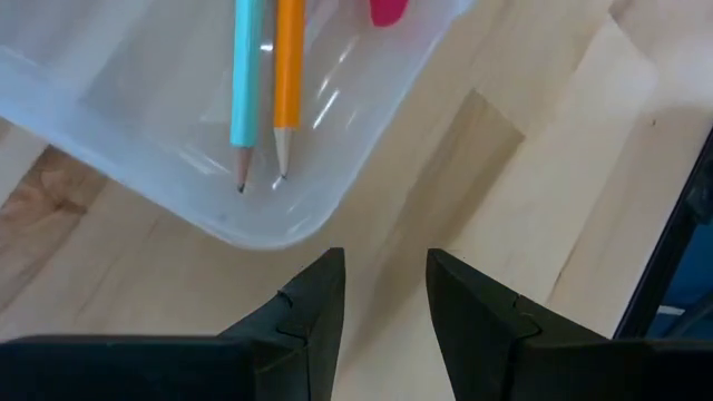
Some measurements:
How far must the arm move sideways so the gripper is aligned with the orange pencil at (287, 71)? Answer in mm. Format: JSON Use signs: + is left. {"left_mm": 30}
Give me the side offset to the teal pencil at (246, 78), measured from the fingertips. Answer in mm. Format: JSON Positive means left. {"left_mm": 41}
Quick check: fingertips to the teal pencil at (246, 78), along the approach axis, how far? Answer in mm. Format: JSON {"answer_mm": 8}
